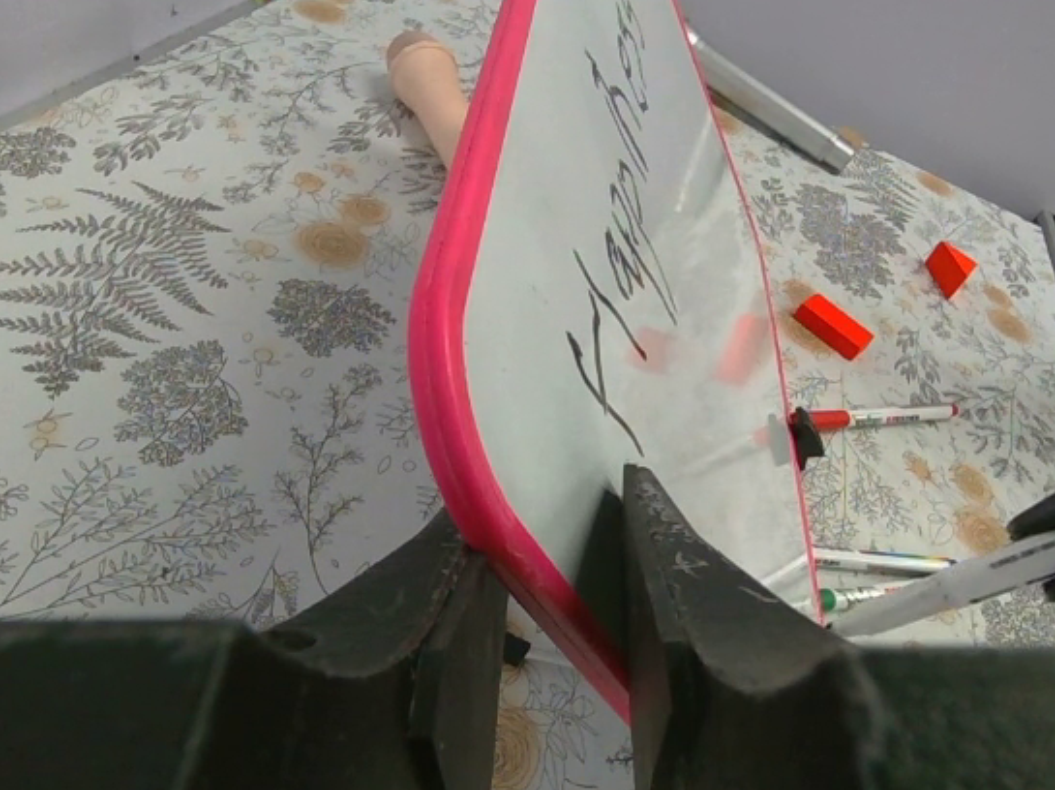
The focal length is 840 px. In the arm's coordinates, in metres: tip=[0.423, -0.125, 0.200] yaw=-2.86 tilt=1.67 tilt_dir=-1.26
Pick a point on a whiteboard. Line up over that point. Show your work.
Whiteboard: pixel (595, 343)
Spot straight below the gripper: (561, 487)
Gap right in the image ≈ 0.004 m
Gap up in the image ≈ 0.027 m
Image right, in the arm's axes = (cos(yaw), sin(yaw)) = (cos(-2.86), sin(-2.86)) = (-0.961, -0.278)
Image up, in the arm's axes = (-sin(yaw), cos(yaw)) = (0.278, -0.961)
Move = gap right · image right + gap up · image up = 0.004 · (-0.961, -0.278) + 0.027 · (0.278, -0.961) = (0.004, -0.027) m
Target = tip + move = (0.423, -0.125) + (0.004, -0.027) = (0.427, -0.152) m
Distance to move = √(0.004² + (-0.027)²) = 0.027 m
Lined up before moving (within 0.02 m)? 0.027 ≥ 0.02, so no
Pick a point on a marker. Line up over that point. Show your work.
Marker: pixel (833, 421)
Spot straight below the gripper: (561, 487)
Gap right in the image ≈ 0.223 m
Gap up in the image ≈ 0.246 m
Image right, in the arm's axes = (cos(yaw), sin(yaw)) = (cos(-2.86), sin(-2.86)) = (-0.961, -0.278)
Image up, in the arm's axes = (-sin(yaw), cos(yaw)) = (0.278, -0.961)
Move = gap right · image right + gap up · image up = 0.223 · (-0.961, -0.278) + 0.246 · (0.278, -0.961) = (-0.146, -0.298) m
Target = tip + move = (0.423, -0.125) + (-0.146, -0.298) = (0.277, -0.423) m
Distance to move = √((-0.146)² + (-0.298)²) = 0.332 m
Lined up before moving (within 0.02 m)? 0.332 ≥ 0.02, so no
